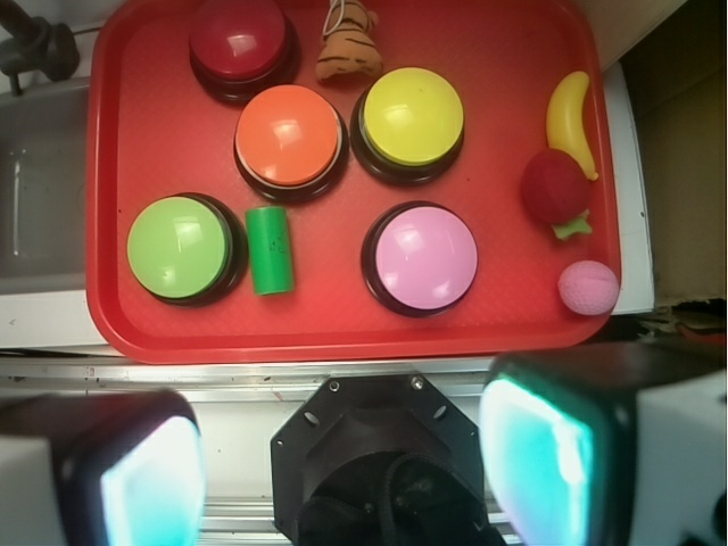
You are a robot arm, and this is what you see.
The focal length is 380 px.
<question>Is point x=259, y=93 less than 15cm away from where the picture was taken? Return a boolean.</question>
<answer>False</answer>
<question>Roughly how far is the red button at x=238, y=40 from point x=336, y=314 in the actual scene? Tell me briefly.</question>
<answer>That's roughly 22.2cm.</answer>
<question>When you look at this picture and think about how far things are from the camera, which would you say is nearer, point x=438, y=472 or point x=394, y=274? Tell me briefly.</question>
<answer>The nearer one is point x=438, y=472.</answer>
